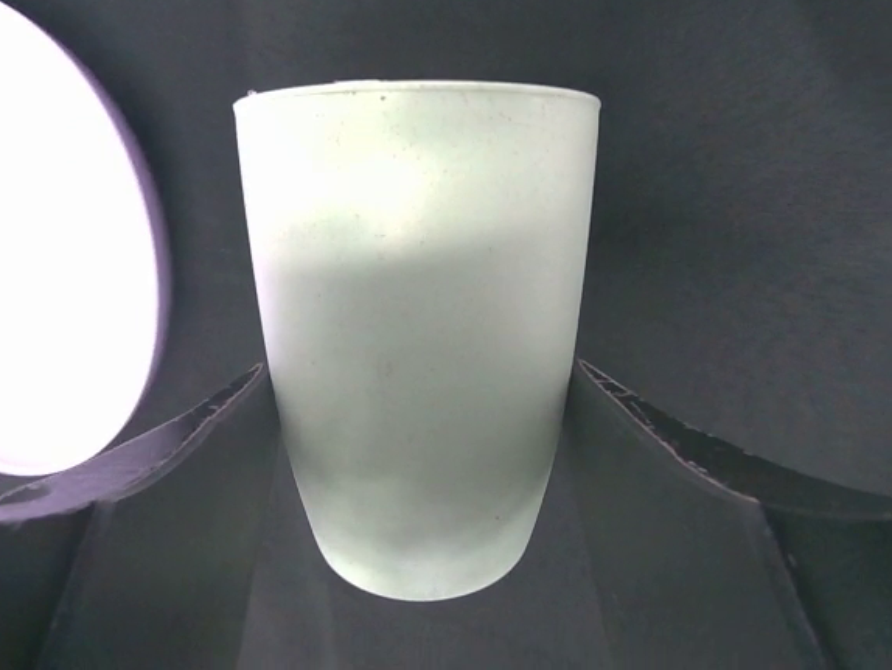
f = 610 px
the cup seen at <418, 210> depth value	10 centimetres
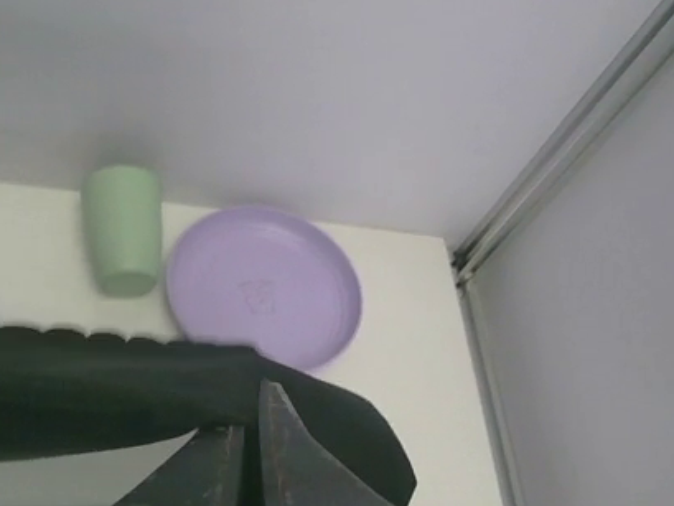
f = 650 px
the green cup depth value	59 centimetres
